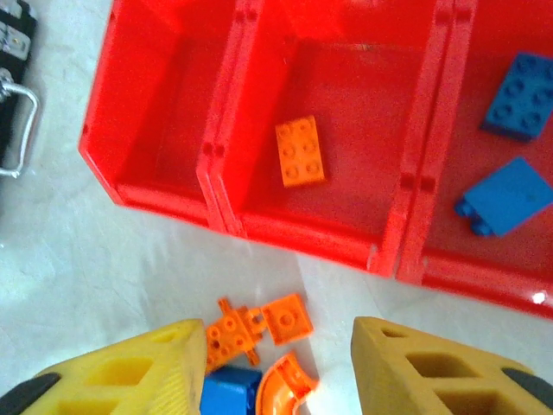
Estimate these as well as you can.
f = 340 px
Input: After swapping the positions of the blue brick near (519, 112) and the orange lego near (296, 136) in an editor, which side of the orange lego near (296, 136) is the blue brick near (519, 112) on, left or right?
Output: Left.
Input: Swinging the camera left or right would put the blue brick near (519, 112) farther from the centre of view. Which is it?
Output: Left.
